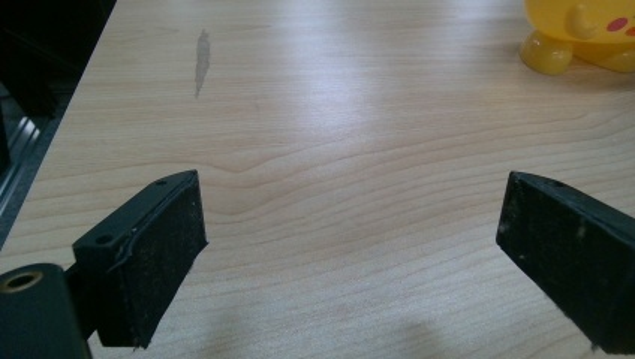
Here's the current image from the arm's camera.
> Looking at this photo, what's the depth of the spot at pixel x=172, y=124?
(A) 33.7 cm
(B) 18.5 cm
(B)
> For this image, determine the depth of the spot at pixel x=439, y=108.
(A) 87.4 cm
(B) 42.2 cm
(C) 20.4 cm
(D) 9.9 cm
(C)
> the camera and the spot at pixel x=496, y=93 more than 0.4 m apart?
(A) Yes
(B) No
(B)
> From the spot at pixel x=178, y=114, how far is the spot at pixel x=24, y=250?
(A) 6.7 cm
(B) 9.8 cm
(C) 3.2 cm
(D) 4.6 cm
(B)
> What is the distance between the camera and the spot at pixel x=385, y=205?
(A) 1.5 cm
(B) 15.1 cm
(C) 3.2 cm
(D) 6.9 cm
(B)
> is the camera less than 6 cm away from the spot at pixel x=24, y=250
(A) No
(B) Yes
(A)
